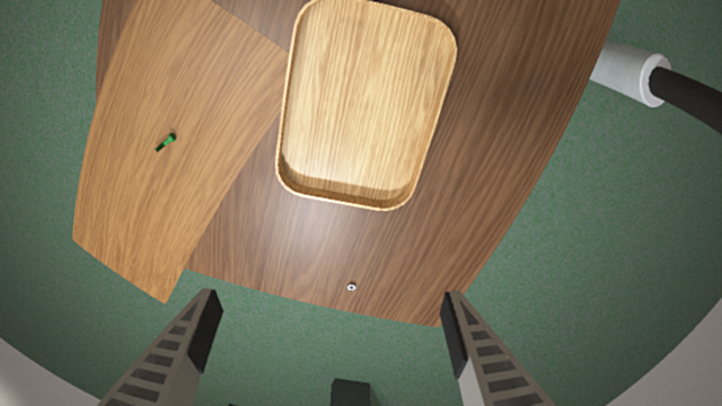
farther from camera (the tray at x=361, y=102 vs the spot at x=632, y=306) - the spot at x=632, y=306
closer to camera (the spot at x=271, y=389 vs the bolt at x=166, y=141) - the bolt at x=166, y=141
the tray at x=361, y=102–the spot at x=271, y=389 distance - 2.33 m
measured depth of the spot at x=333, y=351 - 1.75 m
